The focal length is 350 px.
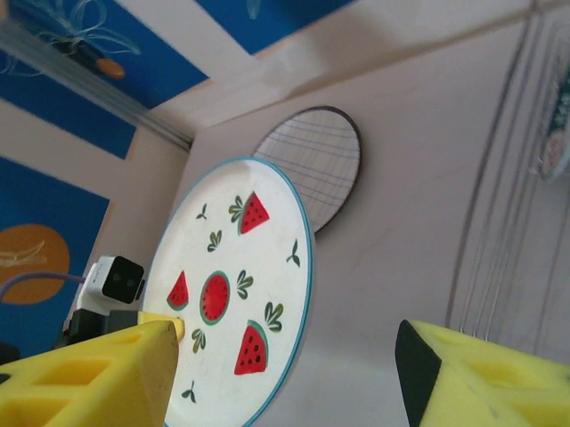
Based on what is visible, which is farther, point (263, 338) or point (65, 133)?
point (65, 133)

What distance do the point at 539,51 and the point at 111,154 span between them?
2.816ft

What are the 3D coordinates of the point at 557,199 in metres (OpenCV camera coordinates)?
(0.294, -0.015, 0.372)

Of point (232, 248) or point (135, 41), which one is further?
point (135, 41)

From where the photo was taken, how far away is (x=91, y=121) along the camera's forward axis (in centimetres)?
82.4

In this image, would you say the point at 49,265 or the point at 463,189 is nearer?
the point at 463,189

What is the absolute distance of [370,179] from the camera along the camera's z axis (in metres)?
0.540

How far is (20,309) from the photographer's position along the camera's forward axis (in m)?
0.688

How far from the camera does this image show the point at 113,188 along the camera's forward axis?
851mm

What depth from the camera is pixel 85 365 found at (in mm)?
72

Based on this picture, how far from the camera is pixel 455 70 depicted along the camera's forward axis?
514mm

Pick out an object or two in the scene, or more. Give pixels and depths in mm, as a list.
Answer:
- watermelon plate [232, 294]: 257 mm
- crosshatched plate [316, 160]: 593 mm

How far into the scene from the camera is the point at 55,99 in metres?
0.770

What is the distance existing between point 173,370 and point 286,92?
71.6cm

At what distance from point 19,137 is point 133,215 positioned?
0.287 m

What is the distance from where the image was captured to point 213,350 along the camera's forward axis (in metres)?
0.256

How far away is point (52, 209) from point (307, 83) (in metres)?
0.605

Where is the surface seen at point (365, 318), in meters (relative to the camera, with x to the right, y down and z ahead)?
(0.108, 0.139, 0.460)
